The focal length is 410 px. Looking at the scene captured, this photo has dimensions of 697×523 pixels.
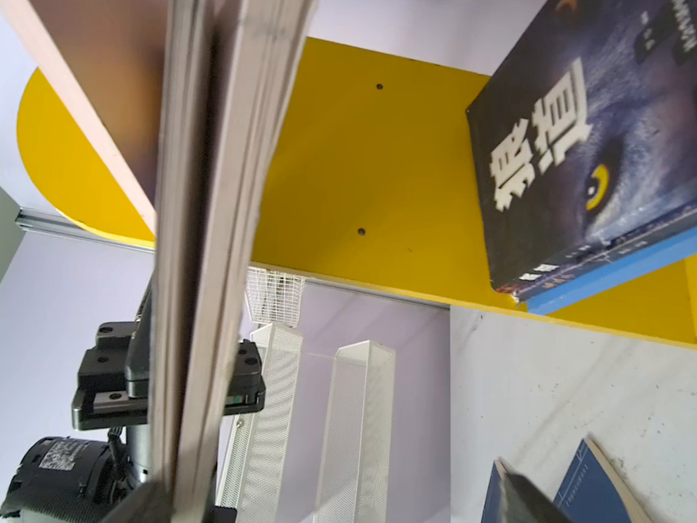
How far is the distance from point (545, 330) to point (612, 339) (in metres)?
0.116

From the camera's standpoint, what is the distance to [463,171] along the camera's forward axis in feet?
1.094

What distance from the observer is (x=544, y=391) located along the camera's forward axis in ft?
1.674

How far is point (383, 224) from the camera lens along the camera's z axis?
307 mm

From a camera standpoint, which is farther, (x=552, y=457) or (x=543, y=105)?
(x=552, y=457)

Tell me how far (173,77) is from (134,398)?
194 millimetres

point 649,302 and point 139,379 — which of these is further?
point 649,302

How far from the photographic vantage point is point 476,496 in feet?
2.080

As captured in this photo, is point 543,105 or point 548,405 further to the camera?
point 548,405

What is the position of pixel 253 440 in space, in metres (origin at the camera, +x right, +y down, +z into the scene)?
(-0.147, 0.257, 0.622)

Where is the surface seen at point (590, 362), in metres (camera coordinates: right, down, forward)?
(0.253, 0.099, 0.443)

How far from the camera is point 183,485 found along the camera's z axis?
9.3cm

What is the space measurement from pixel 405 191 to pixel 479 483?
508mm

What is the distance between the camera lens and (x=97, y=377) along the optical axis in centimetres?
22.2

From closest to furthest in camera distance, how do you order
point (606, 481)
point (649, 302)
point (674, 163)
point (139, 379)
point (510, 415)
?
point (674, 163), point (139, 379), point (649, 302), point (606, 481), point (510, 415)

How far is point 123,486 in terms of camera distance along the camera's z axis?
0.254 m

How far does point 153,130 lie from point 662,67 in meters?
0.233

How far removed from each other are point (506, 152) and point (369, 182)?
0.098m

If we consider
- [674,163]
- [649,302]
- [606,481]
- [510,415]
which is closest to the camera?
[674,163]

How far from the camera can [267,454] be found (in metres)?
0.631

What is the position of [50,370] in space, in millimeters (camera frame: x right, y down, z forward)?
(-562, 191, 740)

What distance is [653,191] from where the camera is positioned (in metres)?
0.174

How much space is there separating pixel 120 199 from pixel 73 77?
0.162 m
